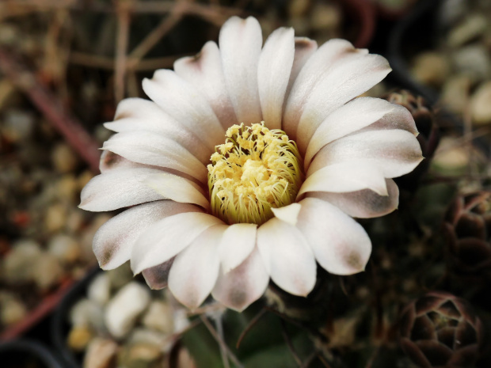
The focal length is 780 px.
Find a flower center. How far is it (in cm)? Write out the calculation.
Pixel: (253, 174)
Edge pixels: (223, 220), (281, 130)
Size in the image = √((281 − 223)² + (220 − 130)²) = 107 px
Actual size ≈ 1.5 cm
Depth = focal length × actual size / size in the image = 780 × 1.5 / 107 = 10.9 cm
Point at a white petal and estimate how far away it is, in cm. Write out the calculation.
Pixel: (373, 151)
Edge pixels: (315, 156), (420, 150)
Size in the image = √((420 − 315)² + (156 − 150)²) = 105 px
Actual size ≈ 1.3 cm
Depth = focal length × actual size / size in the image = 780 × 1.3 / 105 = 9.7 cm
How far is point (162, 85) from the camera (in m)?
0.113
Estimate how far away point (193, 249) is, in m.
0.096
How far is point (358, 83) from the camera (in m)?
0.102
